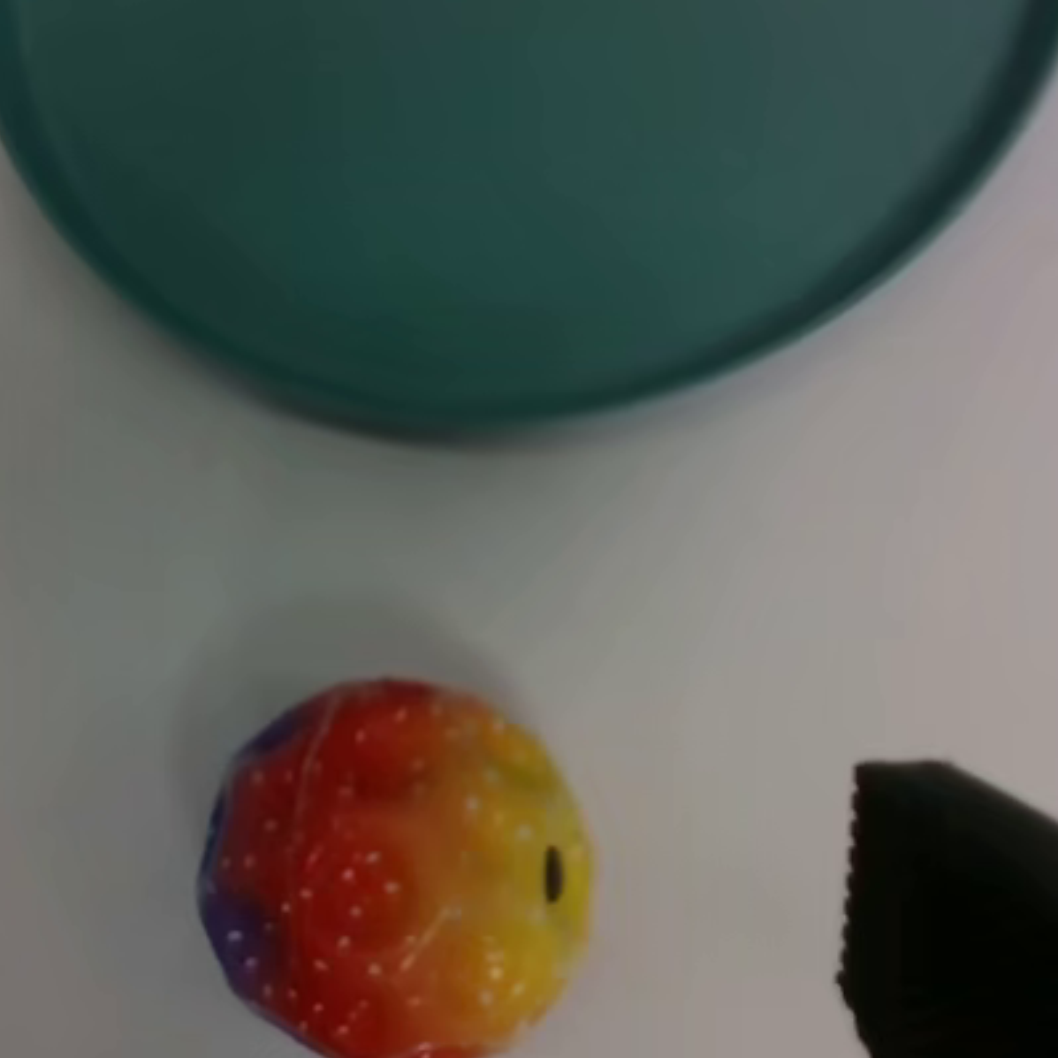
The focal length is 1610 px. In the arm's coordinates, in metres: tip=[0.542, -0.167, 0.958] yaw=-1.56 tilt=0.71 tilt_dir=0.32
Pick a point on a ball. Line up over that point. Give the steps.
Ball: pixel (399, 873)
Going straight down, the gripper lands at: (516, 1027)
Gap right in the image ≈ -0.016 m
Gap up in the image ≈ 0.023 m
Image right, in the arm's axes = (cos(yaw), sin(yaw)) = (cos(-1.56), sin(-1.56)) = (0.011, -1.000)
Image up, in the arm's axes = (-sin(yaw), cos(yaw)) = (1.000, 0.011)
Move = gap right · image right + gap up · image up = -0.016 · (0.011, -1.000) + 0.023 · (1.000, 0.011) = (0.023, 0.016) m
Goal = tip + move = (0.542, -0.167) + (0.023, 0.016) = (0.565, -0.151) m
Length of the move = √(0.023² + 0.016²) = 0.028 m
Lined up to begin with (within 0.02 m)? 0.028 ≥ 0.02, so no
